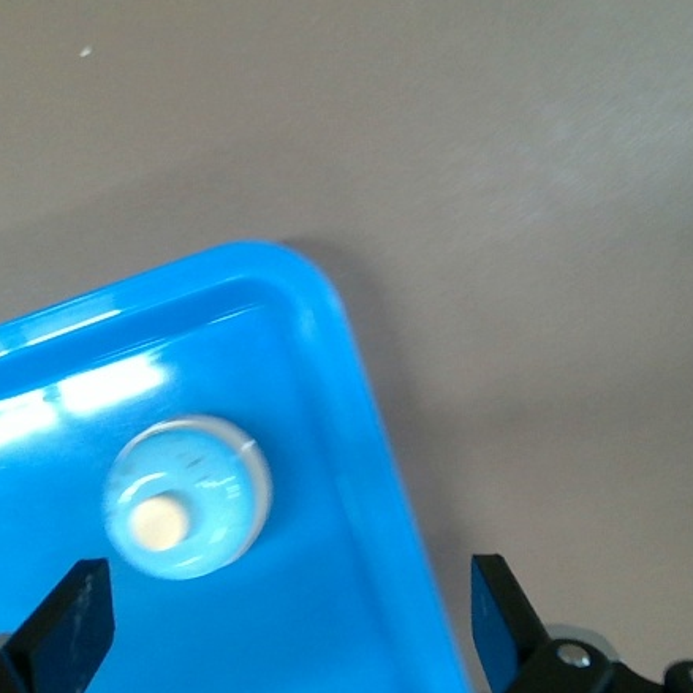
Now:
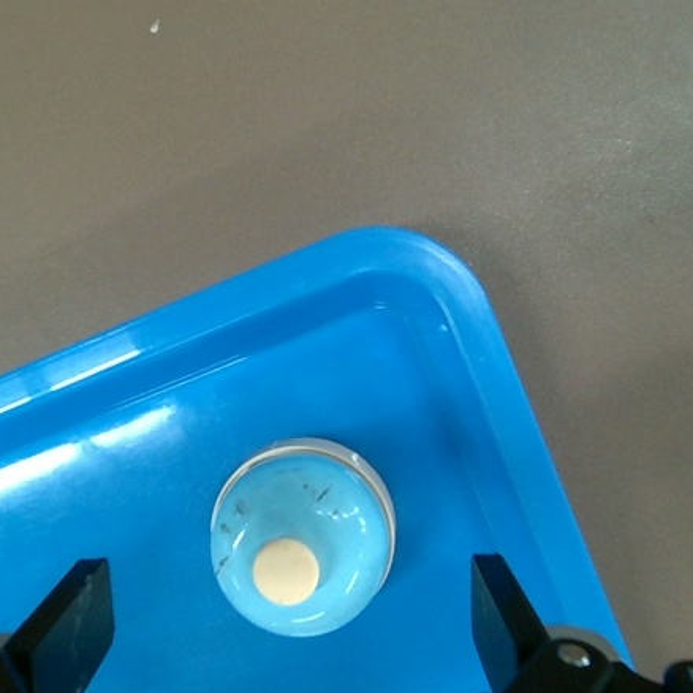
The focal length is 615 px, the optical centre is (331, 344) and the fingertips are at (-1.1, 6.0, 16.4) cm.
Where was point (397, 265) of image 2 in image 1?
[273, 275]
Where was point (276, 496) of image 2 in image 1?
[157, 461]
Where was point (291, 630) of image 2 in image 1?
[164, 573]
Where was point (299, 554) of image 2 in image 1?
[171, 510]
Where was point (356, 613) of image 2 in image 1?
[222, 564]
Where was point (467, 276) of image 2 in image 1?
[328, 289]
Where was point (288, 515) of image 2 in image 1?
[164, 477]
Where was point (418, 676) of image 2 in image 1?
[280, 623]
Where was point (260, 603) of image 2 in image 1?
[135, 548]
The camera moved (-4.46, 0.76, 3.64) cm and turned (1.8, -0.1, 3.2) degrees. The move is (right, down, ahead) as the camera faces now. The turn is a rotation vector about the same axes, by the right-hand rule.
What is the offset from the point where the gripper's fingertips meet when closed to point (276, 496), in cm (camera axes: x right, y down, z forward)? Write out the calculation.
Match in image 1: (157, 461)
Lens distortion: small
Without the rotation = (157, 461) rotated by (-1.8, 0.1, -3.2) degrees = (164, 491)
Disparity in x = 164 - 276 = -112 px
Pixels from centre = 164 - 331 = -167 px
Depth = (focal length * move right - pixels from centre * move ahead) / disparity = (615 * (-4.46) - (-167) * 3.64) / (-112) = (-2742.9 - (-607.88)) / (-112) = -2135.02 / (-112) = 19.1 cm
Right of the camera = (x - centre x) * depth / focal length = (276 - 331) * 19.1 / 615 = -1.7 cm
Down from the camera = (y - centre y) * depth / focal length = (496 - 344) * 19.1 / 615 = 4.7 cm
Offset = (right, down, depth) - fingertips = (-1.7, 4.7, 19.1) - (-1.1, 6.0, 16.4) = (-0.6, -1.3, 2.7) cm
Between the fingers? no
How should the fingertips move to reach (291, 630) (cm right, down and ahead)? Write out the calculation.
Match in image 1: (164, 573)
Lens distortion: small
Without the rotation = (164, 573) rotated by (-1.8, 0.1, -3.2) degrees = (177, 604)
Disparity in x = 177 - 291 = -114 px
Pixels from centre = 177 - 331 = -154 px
Depth = (focal length * move right - pixels from centre * move ahead) / disparity = (615 * (-4.46) - (-154) * 3.64) / (-114) = (-2742.9 - (-560.56)) / (-114) = -2182.34 / (-114) = 19.1 cm
Right of the camera = (x - centre x) * depth / focal length = (291 - 331) * 19.1 / 615 = -1.2 cm
Down from the camera = (y - centre y) * depth / focal length = (630 - 344) * 19.1 / 615 = 8.9 cm
Offset = (right, down, depth) - fingertips = (-1.2, 8.9, 19.1) - (-1.1, 6.0, 16.4) = (-0.1, 2.9, 2.7) cm
Between the fingers? no
